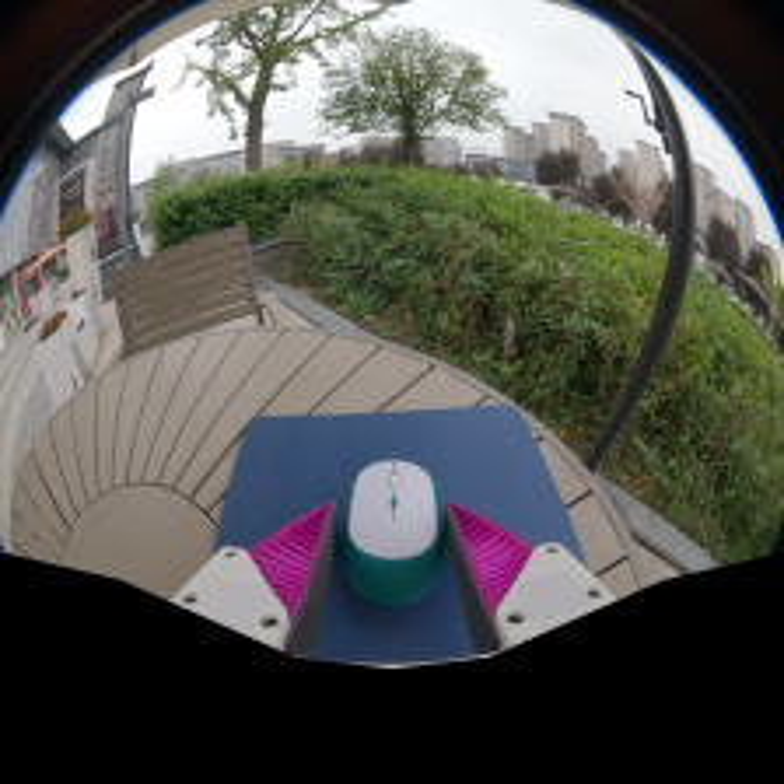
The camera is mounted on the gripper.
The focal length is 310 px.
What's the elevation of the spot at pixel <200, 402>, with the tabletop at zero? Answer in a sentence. The spot at pixel <200, 402> is 0.000 metres above the tabletop.
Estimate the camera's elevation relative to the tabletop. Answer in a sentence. The camera is 0.192 metres above the tabletop.
